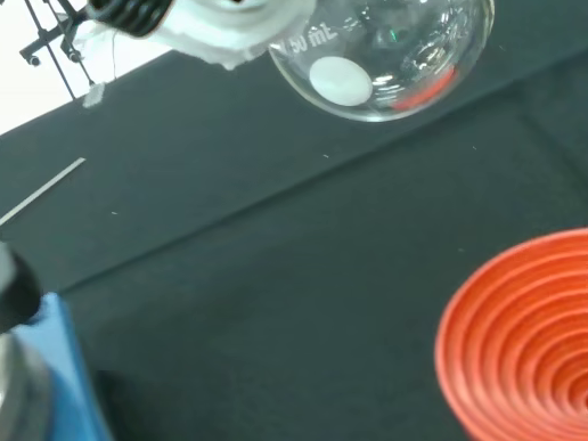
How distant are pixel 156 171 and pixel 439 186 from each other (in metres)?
0.252

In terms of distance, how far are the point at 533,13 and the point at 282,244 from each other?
0.811ft

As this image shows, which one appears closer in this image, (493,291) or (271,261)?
(493,291)

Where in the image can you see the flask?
(398,29)

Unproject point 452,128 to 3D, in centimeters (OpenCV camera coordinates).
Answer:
(9.8, -5.7, 42.8)

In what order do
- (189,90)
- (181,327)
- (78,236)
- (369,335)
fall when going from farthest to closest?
(189,90) → (78,236) → (181,327) → (369,335)

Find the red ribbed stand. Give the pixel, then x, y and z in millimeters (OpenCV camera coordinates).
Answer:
(561, 370), at (100, 56, 262)

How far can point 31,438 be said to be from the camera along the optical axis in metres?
0.276

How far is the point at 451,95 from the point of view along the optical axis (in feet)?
1.495

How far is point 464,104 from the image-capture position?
442mm

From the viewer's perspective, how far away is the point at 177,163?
1.805 feet

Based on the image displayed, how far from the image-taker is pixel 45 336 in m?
0.342

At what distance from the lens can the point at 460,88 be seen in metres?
0.457

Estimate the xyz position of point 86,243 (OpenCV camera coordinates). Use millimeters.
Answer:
(-154, 17, 519)

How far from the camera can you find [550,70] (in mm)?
430

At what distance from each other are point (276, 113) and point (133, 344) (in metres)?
0.221

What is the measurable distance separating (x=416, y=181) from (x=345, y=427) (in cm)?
16.0

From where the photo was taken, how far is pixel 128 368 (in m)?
0.393

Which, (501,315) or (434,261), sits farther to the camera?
(434,261)
